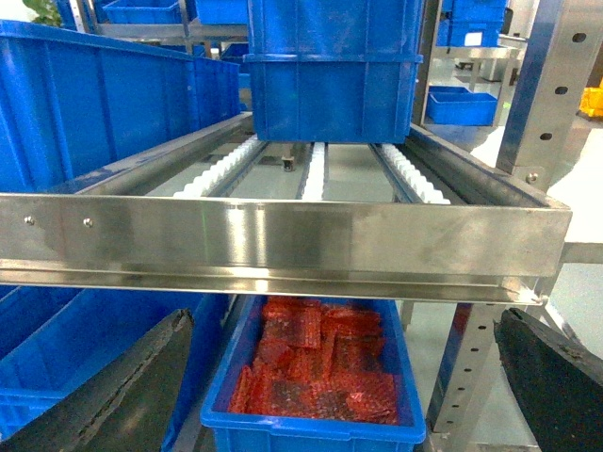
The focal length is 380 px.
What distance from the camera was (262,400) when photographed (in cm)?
68.3

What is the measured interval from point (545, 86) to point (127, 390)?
1.503ft

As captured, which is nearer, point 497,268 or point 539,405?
point 539,405

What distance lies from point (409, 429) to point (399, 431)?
1.7 centimetres

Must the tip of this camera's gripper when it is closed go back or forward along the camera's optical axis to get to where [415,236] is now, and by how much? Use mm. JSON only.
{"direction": "forward", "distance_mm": 237}

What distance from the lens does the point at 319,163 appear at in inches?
24.17

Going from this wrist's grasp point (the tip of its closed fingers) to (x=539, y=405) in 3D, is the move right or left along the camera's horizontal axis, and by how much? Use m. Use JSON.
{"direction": "right", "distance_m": 0.043}

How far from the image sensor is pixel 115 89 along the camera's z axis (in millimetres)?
513

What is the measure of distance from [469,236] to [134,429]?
1.051 feet

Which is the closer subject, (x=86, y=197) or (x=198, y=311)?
(x=86, y=197)

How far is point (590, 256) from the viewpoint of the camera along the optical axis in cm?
53.2

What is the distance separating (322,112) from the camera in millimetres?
775

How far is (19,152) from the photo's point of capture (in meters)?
0.388

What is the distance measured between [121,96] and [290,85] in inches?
13.35

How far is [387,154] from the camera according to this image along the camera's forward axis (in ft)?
2.359

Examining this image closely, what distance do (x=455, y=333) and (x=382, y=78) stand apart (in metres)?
0.493

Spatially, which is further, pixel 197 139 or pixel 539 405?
pixel 197 139

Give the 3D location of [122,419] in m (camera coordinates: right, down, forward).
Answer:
(-0.033, 0.033, 0.067)

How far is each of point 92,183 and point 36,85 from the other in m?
0.109

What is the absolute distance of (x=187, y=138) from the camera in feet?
2.219

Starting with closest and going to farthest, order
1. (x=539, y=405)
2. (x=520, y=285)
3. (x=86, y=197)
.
1. (x=539, y=405)
2. (x=86, y=197)
3. (x=520, y=285)

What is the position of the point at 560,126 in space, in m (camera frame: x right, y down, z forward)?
(0.273, -0.117, 0.406)

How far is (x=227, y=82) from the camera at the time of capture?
3.353 ft

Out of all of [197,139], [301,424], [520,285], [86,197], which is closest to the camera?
[86,197]

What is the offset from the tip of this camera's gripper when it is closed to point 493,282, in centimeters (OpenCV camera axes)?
(18.0, 2.7, 28.4)

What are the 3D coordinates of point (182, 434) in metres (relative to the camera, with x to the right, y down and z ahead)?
(-0.235, 0.375, 0.699)

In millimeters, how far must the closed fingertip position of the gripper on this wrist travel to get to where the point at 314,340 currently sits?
765
